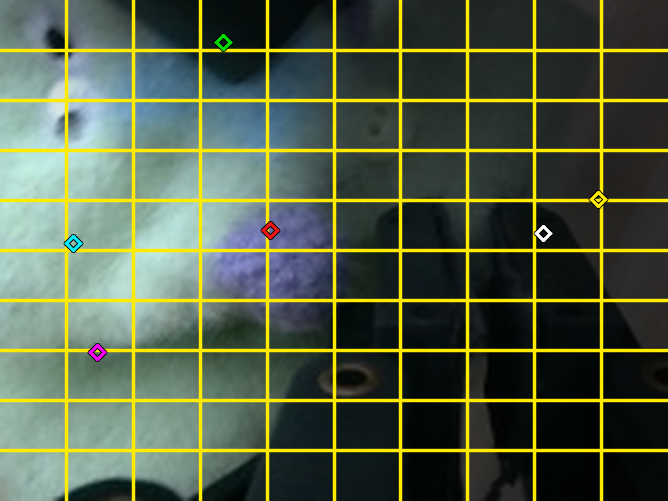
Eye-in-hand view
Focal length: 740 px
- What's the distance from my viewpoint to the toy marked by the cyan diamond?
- Roughly 9.5 cm.
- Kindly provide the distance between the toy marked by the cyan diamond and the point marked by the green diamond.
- Just about 3.1 cm.
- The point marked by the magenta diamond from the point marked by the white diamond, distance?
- It comes to 5.6 cm.
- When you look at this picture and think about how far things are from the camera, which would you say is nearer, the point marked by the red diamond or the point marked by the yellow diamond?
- The point marked by the red diamond is closer to the camera.
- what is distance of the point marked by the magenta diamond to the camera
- Looks like 9.4 cm.
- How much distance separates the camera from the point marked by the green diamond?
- Its depth is about 8.9 cm.
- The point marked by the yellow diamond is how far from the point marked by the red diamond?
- It comes to 8.5 cm.
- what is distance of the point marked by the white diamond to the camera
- Roughly 8.9 cm from the viewpoint.
